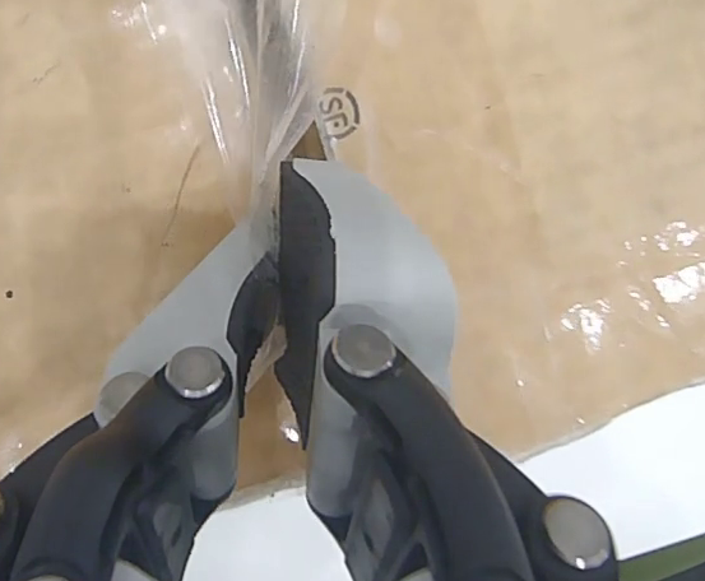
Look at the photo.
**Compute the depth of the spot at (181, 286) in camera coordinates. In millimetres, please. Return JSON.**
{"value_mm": 106}

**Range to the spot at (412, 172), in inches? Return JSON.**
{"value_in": 5.1}

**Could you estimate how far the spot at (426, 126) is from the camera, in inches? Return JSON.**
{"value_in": 5.0}

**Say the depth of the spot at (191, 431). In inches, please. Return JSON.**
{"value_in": 3.3}

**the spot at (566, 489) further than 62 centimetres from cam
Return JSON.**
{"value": false}

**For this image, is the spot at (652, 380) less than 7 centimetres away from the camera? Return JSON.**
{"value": false}

